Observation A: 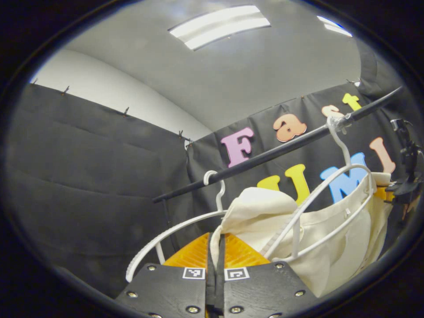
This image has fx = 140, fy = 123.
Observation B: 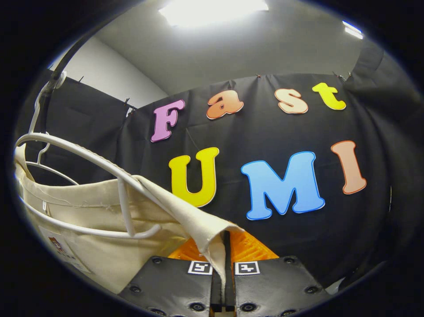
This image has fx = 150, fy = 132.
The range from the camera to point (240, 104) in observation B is 743 mm.
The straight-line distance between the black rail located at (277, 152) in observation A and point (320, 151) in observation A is 740 mm.
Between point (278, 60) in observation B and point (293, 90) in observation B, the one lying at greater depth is point (278, 60) in observation B.
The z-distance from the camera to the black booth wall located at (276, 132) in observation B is 606 mm.
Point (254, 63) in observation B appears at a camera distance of 1558 mm.
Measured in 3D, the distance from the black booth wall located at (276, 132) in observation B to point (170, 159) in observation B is 569 mm.
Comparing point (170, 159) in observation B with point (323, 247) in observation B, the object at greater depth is point (170, 159) in observation B.
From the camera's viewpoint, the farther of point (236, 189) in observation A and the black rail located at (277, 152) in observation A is point (236, 189) in observation A.
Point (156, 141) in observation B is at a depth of 858 mm.
